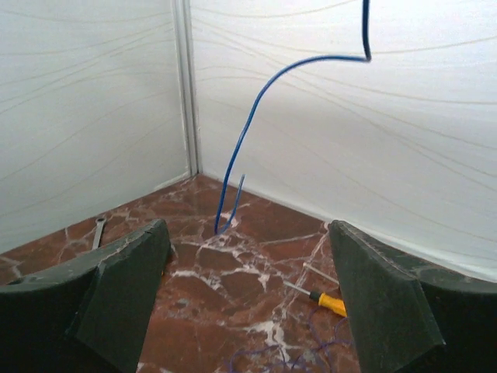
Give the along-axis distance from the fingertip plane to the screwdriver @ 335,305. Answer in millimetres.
65
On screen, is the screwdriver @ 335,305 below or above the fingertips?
below
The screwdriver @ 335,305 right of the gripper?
yep
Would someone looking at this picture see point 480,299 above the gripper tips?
nope
